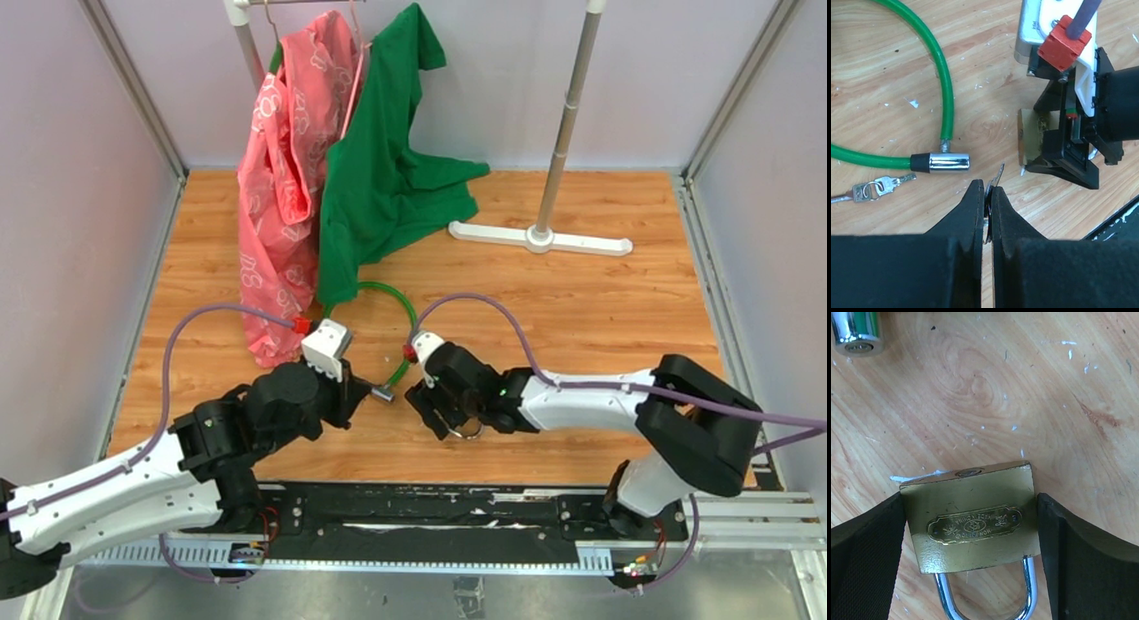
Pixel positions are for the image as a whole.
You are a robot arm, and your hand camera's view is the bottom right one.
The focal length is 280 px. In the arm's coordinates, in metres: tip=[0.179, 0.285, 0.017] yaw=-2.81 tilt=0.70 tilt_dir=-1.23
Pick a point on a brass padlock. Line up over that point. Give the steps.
Brass padlock: pixel (974, 517)
Going straight down, the gripper lands at: (973, 500)
Offset right in the image ≈ 0.001 m
Offset up in the image ≈ -0.006 m
Image right, in the arm's axes = (cos(yaw), sin(yaw)) = (cos(-2.81), sin(-2.81)) = (-0.946, -0.326)
Image up, in the arm's axes = (-sin(yaw), cos(yaw)) = (0.326, -0.946)
Move = offset right × image right + offset up × image up = 0.001 × (-0.946, -0.326) + (-0.006) × (0.326, -0.946) = (-0.003, 0.005) m
Target = tip + move = (0.179, 0.285) + (-0.003, 0.005) = (0.176, 0.290) m
Length of the move = √((-0.003)² + 0.005²) = 0.006 m
Already lined up (within 0.02 m)? 0.006 < 0.02, so yes
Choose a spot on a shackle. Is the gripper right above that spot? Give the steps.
Shackle: pixel (943, 601)
Going straight down, the gripper lands at: (973, 500)
Offset right in the image ≈ -0.018 m
Offset up in the image ≈ -0.061 m
Image right, in the arm's axes = (cos(yaw), sin(yaw)) = (cos(-2.81), sin(-2.81)) = (-0.946, -0.326)
Image up, in the arm's axes = (-sin(yaw), cos(yaw)) = (0.326, -0.946)
Move = offset right × image right + offset up × image up = -0.018 × (-0.946, -0.326) + (-0.061) × (0.326, -0.946) = (-0.003, 0.064) m
Target = tip + move = (0.179, 0.285) + (-0.003, 0.064) = (0.176, 0.349) m
Length of the move = √((-0.003)² + 0.064²) = 0.064 m
Lined up (within 0.02 m)? 0.064 ≥ 0.02, so no
